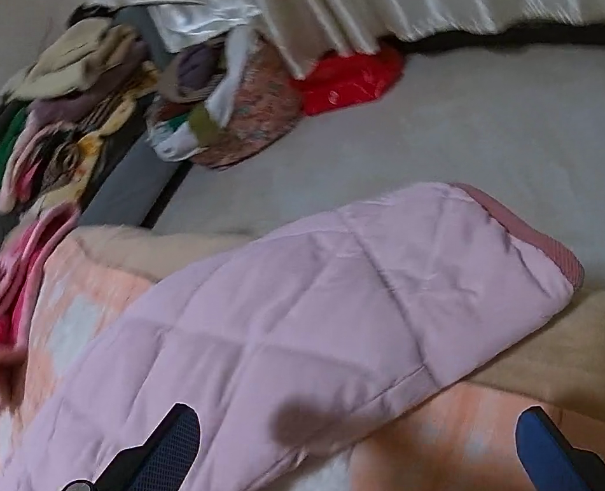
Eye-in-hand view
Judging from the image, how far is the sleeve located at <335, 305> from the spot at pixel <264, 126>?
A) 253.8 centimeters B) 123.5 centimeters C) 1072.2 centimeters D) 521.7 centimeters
B) 123.5 centimeters
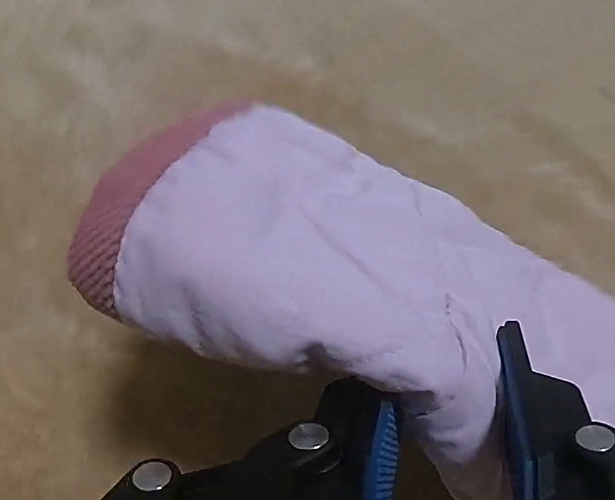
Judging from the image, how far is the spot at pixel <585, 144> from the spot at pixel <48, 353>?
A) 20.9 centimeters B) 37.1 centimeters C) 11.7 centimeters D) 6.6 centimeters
B) 37.1 centimeters
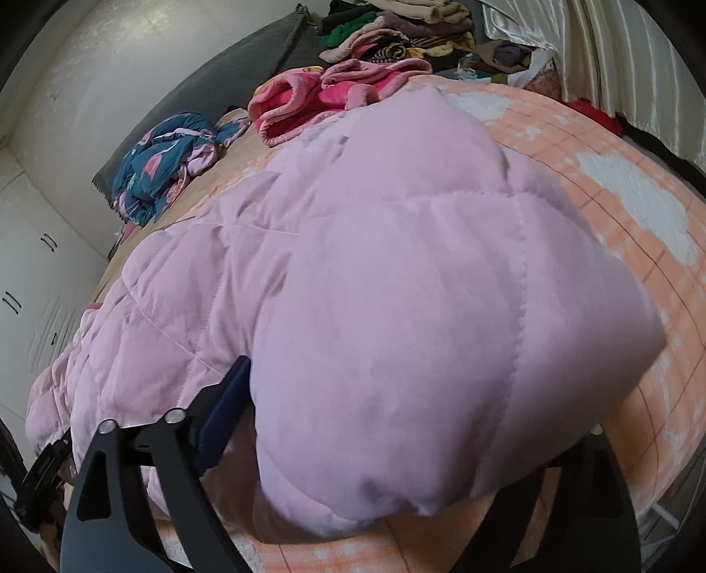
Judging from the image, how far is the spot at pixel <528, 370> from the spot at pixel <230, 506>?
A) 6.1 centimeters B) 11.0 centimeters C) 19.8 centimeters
B) 11.0 centimeters
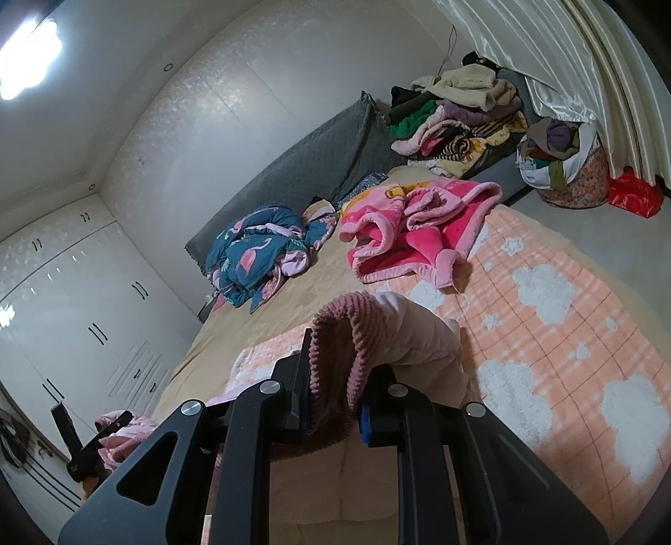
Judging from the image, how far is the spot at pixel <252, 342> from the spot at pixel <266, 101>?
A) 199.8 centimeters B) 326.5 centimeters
A) 199.8 centimeters
